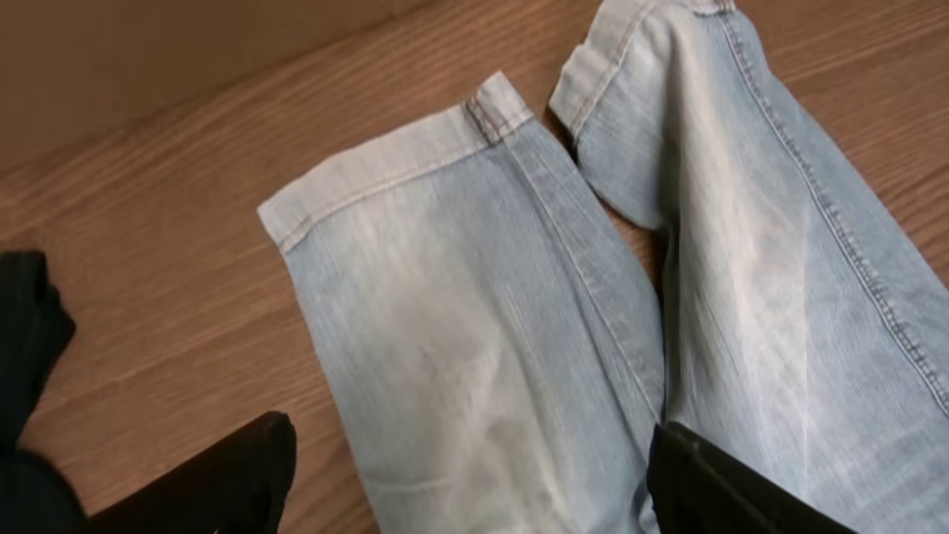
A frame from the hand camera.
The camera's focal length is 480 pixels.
(1) lateral/vertical alignment correction for the waistband at (455, 132)
Solution: 14 millimetres to the left, then 10 millimetres up
(2) For alignment with the denim at (509, 356), would you move the gripper left or right?
Solution: right
(3) How far does the arm still need to advance before the fingertips are even with the waistband at (455, 132)?
Solution: approx. 271 millimetres
